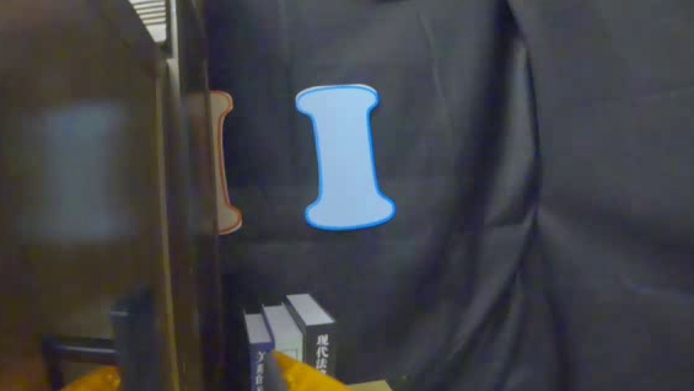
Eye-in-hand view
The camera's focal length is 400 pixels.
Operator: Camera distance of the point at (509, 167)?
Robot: 826 millimeters
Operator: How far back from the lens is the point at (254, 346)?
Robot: 467 millimeters
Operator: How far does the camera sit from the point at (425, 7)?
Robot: 836 millimeters
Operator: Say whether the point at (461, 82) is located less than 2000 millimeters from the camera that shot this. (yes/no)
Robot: yes
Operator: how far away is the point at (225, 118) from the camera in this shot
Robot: 714 millimeters
